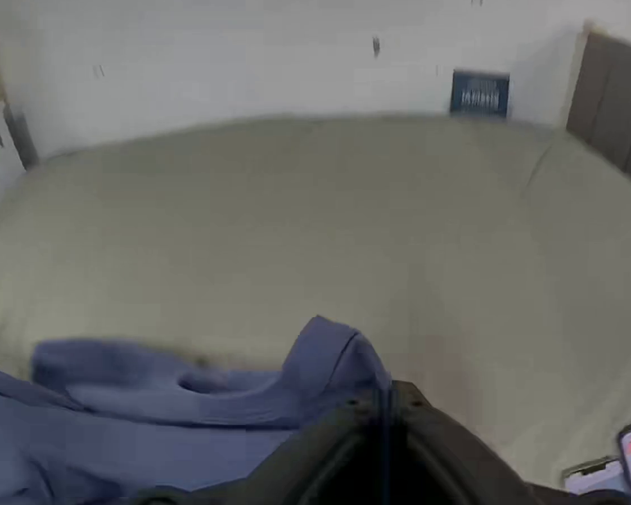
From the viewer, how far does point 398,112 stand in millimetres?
867

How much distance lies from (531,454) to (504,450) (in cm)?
2.8

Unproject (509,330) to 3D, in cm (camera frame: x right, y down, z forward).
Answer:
(21.4, 9.1, 30.7)

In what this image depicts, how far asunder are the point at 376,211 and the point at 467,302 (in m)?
0.23

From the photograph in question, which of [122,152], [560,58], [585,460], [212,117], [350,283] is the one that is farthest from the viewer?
[122,152]

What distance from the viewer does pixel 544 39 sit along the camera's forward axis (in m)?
0.60

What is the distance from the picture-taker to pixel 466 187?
52.4cm

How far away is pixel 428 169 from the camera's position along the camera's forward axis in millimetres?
593

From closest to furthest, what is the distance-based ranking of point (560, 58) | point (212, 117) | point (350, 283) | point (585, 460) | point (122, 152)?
point (585, 460) < point (350, 283) < point (560, 58) < point (212, 117) < point (122, 152)

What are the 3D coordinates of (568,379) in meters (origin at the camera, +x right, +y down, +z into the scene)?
(0.256, 0.140, 0.243)

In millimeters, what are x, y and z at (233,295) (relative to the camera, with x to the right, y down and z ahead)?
(-114, 58, 435)

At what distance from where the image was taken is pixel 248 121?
964 millimetres

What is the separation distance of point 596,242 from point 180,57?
115.8 cm

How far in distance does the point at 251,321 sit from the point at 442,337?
230mm

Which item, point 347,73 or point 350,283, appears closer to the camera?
point 350,283

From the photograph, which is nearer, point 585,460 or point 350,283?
point 585,460

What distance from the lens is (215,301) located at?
43.2 cm

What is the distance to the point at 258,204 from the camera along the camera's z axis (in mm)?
595

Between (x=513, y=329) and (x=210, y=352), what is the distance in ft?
1.18

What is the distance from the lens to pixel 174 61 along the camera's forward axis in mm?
855

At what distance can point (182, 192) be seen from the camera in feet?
2.32

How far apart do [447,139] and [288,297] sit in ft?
1.83

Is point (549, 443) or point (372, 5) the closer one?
point (549, 443)
